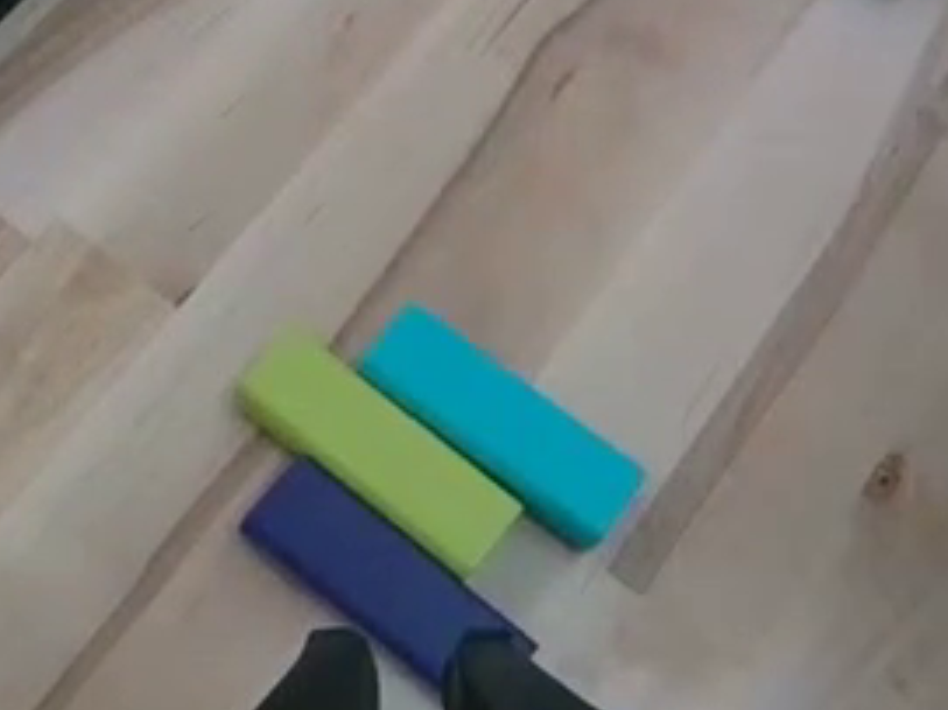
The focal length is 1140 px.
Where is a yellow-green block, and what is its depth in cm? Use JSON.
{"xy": [320, 410], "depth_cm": 28.7}
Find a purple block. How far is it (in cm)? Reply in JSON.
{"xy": [337, 543], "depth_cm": 27.9}
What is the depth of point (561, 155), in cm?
32.5
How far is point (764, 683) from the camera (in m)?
0.29
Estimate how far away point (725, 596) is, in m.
0.29
